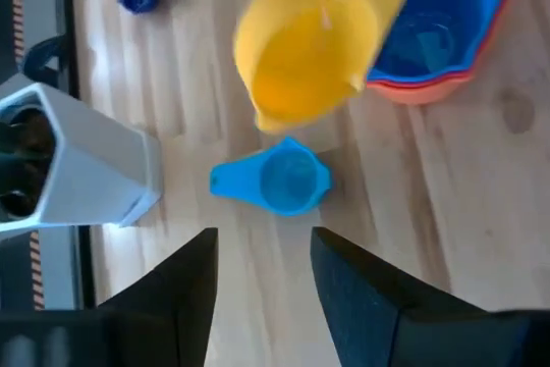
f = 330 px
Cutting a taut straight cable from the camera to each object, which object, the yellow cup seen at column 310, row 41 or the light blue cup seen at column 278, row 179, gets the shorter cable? the yellow cup
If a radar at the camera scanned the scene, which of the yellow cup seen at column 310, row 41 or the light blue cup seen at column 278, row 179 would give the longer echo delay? the light blue cup
